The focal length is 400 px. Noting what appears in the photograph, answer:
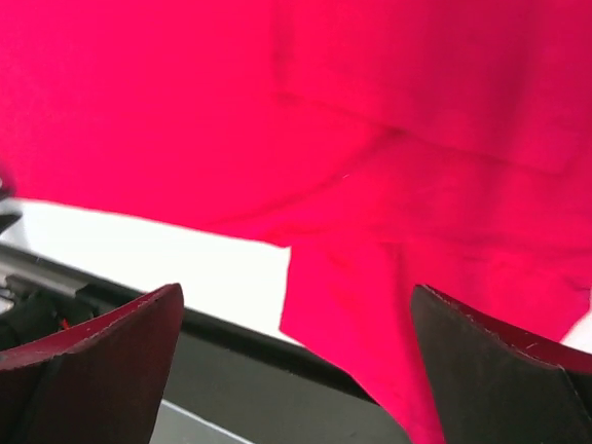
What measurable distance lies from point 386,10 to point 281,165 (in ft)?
0.455

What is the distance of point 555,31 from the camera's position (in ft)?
0.686

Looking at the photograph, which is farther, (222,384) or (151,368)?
(222,384)

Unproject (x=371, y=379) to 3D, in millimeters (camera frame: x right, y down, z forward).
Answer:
(69, 142, 355)

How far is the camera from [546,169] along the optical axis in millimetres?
237

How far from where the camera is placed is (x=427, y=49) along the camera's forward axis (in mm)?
242

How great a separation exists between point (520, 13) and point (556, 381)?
0.715 feet

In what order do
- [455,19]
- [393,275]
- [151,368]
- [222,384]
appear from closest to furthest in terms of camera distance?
1. [151,368]
2. [455,19]
3. [393,275]
4. [222,384]

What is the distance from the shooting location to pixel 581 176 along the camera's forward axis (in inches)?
9.03

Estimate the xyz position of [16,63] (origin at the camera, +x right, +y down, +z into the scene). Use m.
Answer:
(-0.313, -0.178, 0.439)

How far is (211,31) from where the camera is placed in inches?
12.25

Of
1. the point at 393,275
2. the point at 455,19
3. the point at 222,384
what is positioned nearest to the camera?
the point at 455,19

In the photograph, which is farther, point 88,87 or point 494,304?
point 88,87

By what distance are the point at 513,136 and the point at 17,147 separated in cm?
55.3

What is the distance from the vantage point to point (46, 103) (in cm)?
44.1

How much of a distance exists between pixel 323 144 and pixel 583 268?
195mm

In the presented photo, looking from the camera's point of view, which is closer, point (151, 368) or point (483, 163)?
point (151, 368)

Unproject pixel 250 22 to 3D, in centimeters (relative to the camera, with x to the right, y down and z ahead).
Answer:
(-3.4, -14.9, 29.2)

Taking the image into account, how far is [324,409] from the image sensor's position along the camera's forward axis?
404mm

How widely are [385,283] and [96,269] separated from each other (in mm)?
401

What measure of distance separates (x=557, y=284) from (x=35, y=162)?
0.566m

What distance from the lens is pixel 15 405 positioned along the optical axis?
0.065 metres

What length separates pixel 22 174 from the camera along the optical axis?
0.514m
